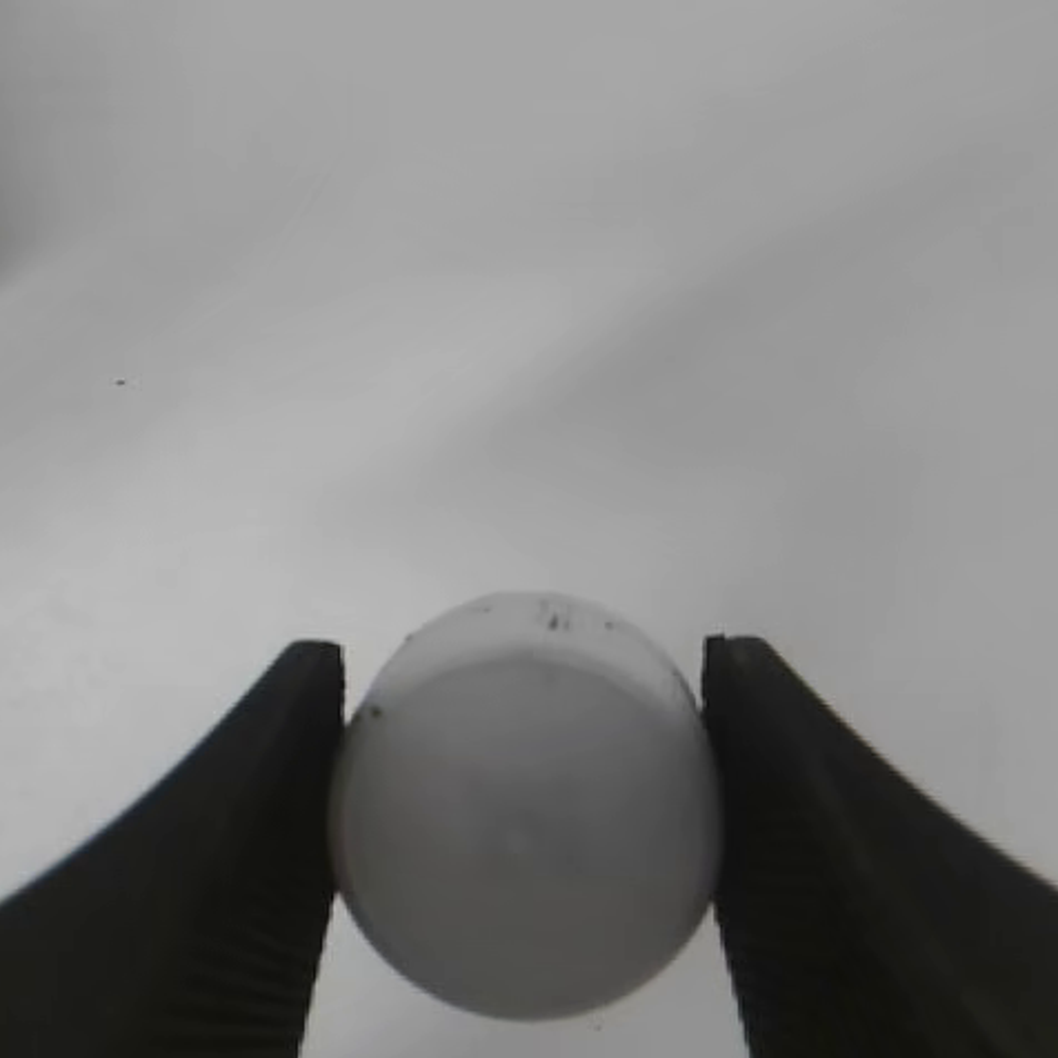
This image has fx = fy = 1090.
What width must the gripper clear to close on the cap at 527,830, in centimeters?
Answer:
3.8
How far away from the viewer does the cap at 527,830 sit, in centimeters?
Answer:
10.6
